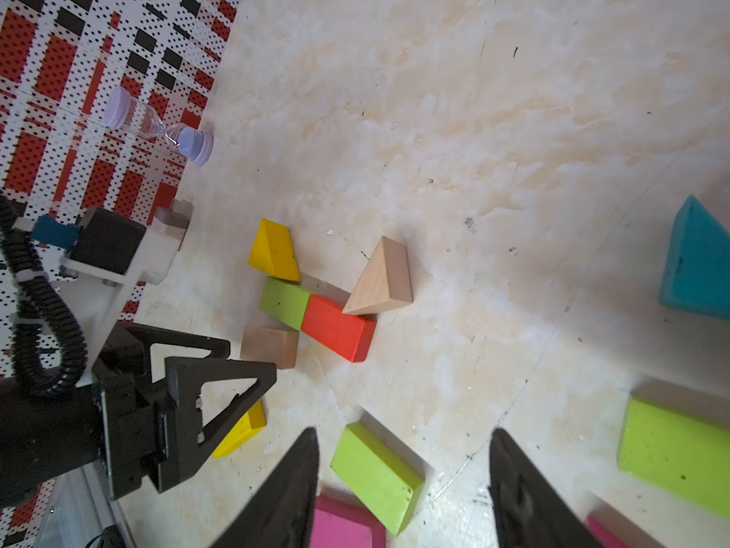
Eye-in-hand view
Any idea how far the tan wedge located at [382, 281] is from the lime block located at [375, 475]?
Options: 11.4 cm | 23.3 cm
11.4 cm
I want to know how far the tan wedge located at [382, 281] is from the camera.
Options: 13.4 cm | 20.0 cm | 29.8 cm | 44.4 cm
20.0 cm
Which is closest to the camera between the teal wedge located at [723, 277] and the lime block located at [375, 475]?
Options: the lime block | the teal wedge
the teal wedge
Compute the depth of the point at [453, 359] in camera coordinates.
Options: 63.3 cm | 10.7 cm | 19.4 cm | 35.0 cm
19.4 cm
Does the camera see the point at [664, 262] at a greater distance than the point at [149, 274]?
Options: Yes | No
No
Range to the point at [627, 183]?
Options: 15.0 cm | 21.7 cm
15.0 cm
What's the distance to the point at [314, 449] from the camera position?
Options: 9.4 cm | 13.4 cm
9.4 cm
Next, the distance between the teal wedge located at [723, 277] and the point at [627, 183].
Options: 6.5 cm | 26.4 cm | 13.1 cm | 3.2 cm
6.5 cm
